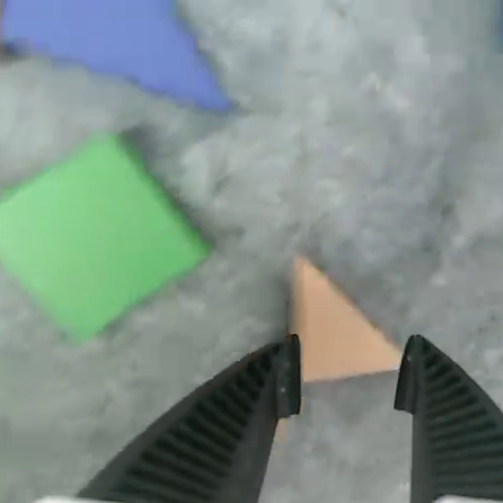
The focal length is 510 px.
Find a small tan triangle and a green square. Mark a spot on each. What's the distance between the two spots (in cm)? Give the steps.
Small tan triangle: at (328, 327), depth: about 13.9 cm
Green square: at (86, 232), depth: about 11.6 cm
Offset in the image plane: about 6.0 cm
Depth offset = 13.9 - 11.6 = 2.3 cm
Total distance = sqrt(offset in the image plane^2 + depth offset^2) = sqrt(6.0^2 + 2.3^2) = 6.4 cm
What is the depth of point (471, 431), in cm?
9.5
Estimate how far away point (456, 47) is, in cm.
14.1
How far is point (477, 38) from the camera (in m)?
0.142
